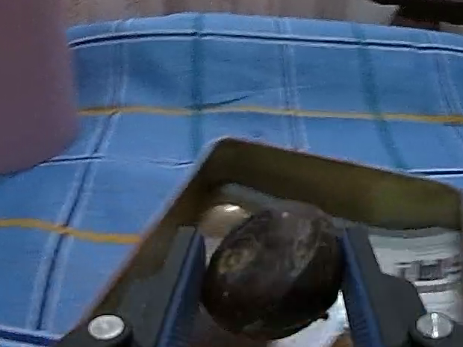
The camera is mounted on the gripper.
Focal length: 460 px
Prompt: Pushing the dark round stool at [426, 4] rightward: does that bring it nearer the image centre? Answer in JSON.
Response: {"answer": "no"}

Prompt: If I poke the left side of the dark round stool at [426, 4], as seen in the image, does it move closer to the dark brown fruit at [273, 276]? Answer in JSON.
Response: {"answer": "no"}

